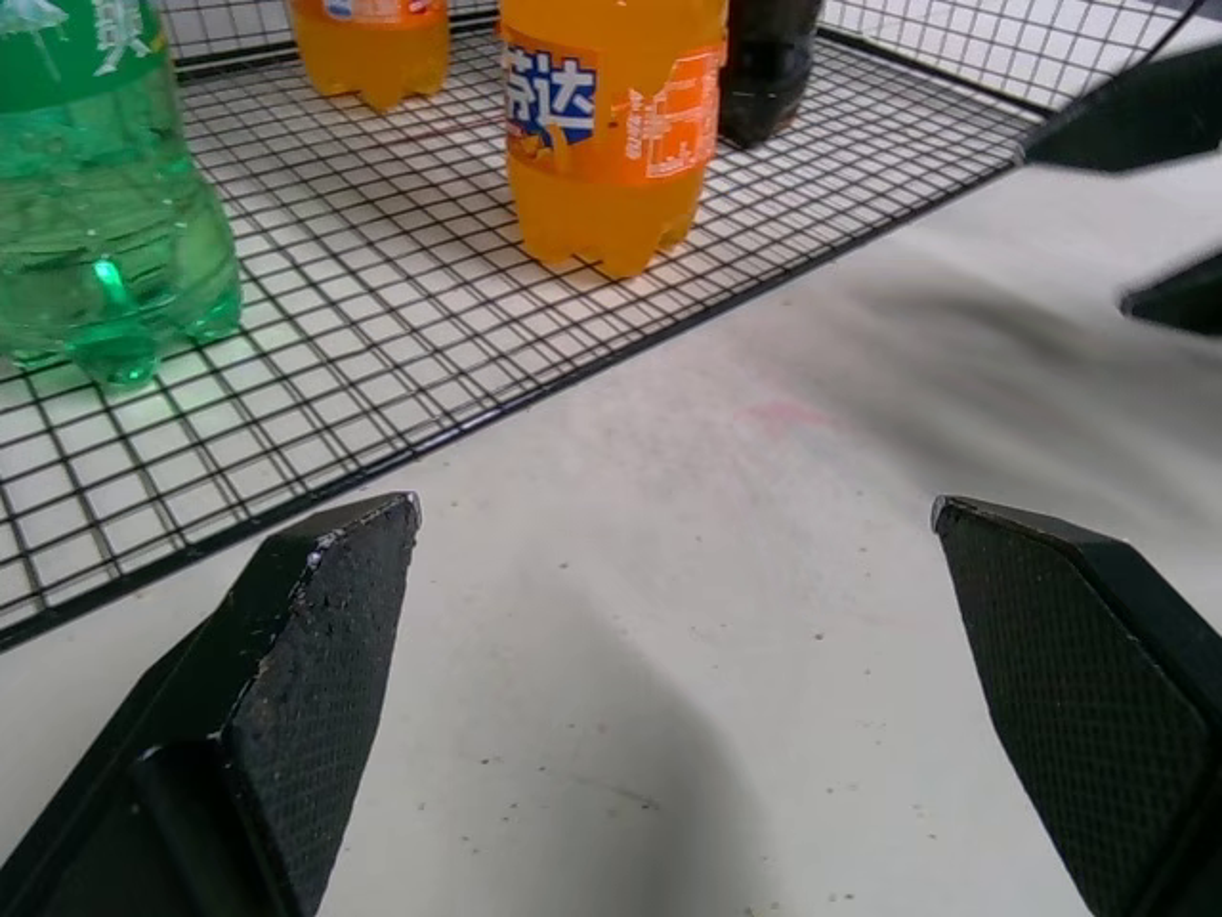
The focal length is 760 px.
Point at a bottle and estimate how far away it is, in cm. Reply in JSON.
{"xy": [608, 77], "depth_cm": 18.9}
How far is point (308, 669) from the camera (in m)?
0.069
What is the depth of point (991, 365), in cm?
21.5
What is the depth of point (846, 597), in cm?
15.6
